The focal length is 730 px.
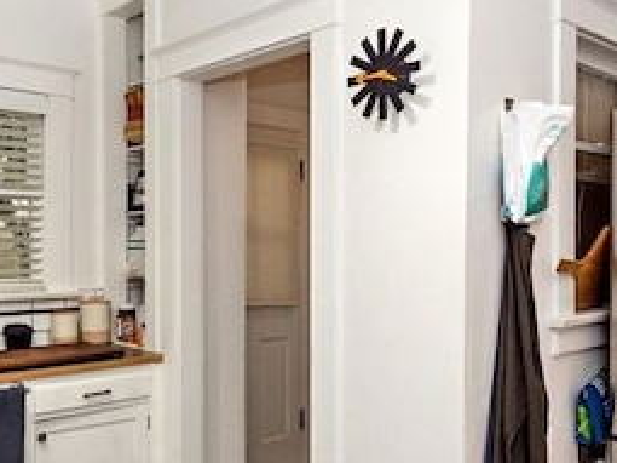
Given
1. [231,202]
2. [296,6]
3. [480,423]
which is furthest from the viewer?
[231,202]

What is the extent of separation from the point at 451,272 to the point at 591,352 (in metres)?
0.84

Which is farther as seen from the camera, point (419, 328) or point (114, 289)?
point (114, 289)

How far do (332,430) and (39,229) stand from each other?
5.83 feet

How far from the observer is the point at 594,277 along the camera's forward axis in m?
2.61

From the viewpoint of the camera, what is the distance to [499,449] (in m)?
2.14

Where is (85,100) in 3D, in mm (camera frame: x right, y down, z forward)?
(-1115, -650, 3510)

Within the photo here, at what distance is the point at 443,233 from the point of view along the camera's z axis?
2.14 m

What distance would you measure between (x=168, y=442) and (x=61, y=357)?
0.60 meters

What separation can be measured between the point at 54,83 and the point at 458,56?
2083 mm

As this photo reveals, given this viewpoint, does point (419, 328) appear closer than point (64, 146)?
Yes

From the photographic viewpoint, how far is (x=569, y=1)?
2454 mm

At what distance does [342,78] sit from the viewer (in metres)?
2.42

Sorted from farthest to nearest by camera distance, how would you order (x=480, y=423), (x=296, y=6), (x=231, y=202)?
(x=231, y=202), (x=296, y=6), (x=480, y=423)

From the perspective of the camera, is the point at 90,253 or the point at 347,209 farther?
the point at 90,253

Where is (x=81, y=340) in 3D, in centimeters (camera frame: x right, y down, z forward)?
(-110, 52, 339)

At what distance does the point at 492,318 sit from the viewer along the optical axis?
7.21 ft

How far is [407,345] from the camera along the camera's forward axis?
224cm

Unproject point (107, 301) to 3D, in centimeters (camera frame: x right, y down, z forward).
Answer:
(-100, 34, 350)

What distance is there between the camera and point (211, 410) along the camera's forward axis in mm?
3357

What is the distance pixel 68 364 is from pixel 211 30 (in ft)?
4.81

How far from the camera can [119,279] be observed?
11.8ft

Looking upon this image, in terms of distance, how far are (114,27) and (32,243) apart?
1.15 metres
